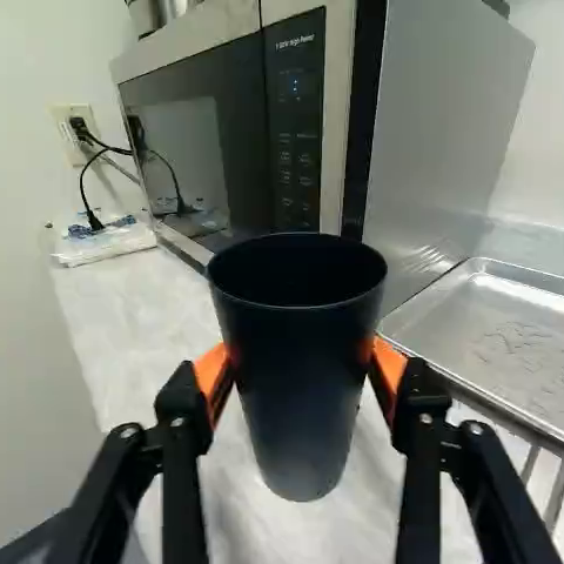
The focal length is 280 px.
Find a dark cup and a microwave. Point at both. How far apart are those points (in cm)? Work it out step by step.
Dark cup: pixel (295, 294), depth ≈ 18.7 cm
Microwave: pixel (248, 99), depth ≈ 23.6 cm
Gap in the image plane ≈ 17.1 cm
Depth gap = 23.6 − 18.7 = 4.9 cm
Total distance = √(gap in the image plane² + depth gap²) = √(17.1² + 4.9²) = 17.8 cm
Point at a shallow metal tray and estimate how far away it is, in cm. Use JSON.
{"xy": [562, 353], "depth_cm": 31.5}
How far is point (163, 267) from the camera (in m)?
0.518
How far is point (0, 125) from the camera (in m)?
0.487
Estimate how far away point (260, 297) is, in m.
0.177
